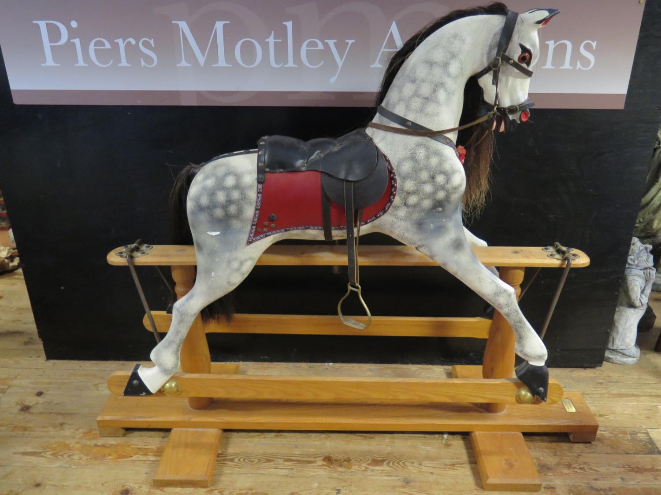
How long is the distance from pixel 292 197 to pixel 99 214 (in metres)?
1.09

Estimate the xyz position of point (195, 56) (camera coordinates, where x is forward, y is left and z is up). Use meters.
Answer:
(1.71, 0.49, 0.69)

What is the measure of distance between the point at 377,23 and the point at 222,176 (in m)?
0.81

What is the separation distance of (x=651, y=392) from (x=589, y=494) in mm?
734

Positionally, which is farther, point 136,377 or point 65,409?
point 65,409

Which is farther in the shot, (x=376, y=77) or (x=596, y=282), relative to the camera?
(x=596, y=282)

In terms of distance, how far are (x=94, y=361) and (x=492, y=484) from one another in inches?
73.4

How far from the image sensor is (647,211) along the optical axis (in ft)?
7.88

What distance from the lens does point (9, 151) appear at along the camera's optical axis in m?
1.91

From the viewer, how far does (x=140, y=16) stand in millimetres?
1682

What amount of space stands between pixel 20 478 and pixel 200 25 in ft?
5.65

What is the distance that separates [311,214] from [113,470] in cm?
120

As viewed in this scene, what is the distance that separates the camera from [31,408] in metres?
2.00

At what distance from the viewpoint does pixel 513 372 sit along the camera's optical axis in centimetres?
184

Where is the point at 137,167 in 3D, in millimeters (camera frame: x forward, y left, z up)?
(1929, 783, 326)

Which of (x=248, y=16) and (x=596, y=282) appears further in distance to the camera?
(x=596, y=282)

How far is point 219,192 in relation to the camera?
1375mm

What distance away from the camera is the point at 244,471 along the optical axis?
1.71 metres

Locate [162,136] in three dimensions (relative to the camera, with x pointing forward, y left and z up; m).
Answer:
(1.86, 0.66, 0.44)

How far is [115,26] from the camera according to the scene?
169 centimetres

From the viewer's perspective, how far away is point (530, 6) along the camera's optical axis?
1.65 m
